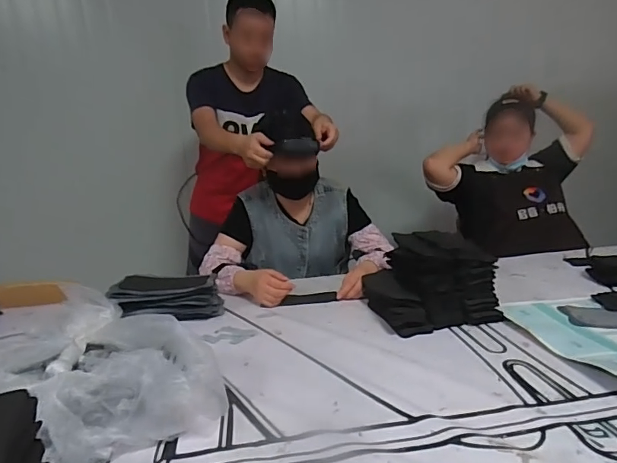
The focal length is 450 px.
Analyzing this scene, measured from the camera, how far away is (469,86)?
7.532ft

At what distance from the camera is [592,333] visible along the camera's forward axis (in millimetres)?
819

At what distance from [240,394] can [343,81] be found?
1.80 meters

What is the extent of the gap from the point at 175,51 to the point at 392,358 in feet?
6.41

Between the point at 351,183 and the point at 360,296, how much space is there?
4.462 ft

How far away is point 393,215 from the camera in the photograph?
2.44 meters

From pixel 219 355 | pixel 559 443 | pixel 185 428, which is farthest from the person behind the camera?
pixel 219 355

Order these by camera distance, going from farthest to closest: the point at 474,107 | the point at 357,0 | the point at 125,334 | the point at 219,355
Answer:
the point at 474,107 → the point at 357,0 → the point at 219,355 → the point at 125,334

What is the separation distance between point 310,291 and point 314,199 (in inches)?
13.89

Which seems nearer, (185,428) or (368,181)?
(185,428)

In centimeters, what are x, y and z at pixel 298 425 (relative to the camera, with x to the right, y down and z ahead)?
(-1.4, 26.8, 62.5)

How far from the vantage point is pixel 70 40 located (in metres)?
2.07

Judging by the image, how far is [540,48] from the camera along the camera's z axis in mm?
2288

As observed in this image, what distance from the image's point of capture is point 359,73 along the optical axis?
2184mm

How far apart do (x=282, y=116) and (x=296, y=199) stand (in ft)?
0.79

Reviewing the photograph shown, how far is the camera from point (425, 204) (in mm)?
2409

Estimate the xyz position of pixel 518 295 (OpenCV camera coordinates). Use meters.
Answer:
(0.472, 0.145, 1.018)

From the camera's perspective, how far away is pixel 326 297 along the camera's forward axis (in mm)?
1086

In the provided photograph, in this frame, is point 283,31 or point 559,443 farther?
point 283,31

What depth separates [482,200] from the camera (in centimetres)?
153.1

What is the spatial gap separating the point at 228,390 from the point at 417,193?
6.293 ft

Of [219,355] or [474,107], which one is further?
[474,107]

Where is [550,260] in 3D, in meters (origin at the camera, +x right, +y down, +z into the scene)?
(0.660, 0.080, 1.233)
